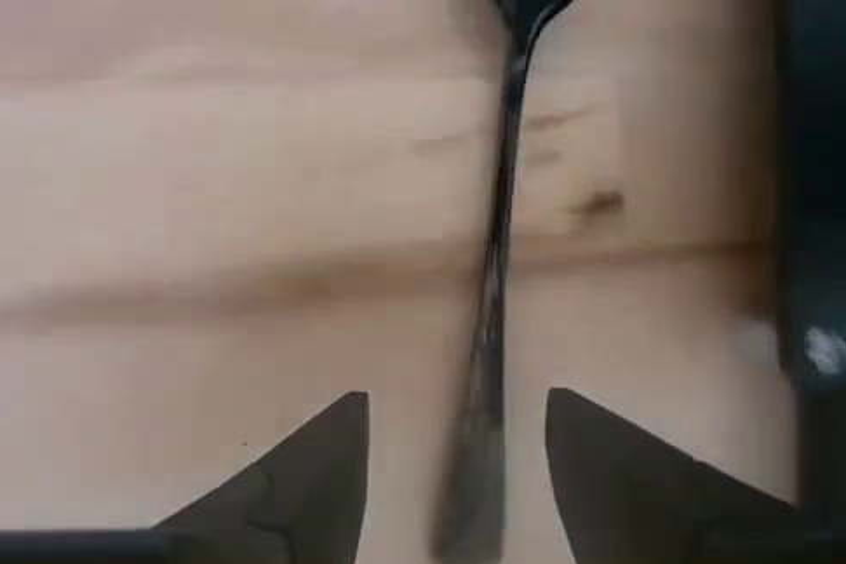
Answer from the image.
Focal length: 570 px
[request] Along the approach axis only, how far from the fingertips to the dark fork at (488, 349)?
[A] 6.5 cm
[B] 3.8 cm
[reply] [B]
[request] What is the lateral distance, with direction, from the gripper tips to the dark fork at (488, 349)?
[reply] 0.9 cm to the right
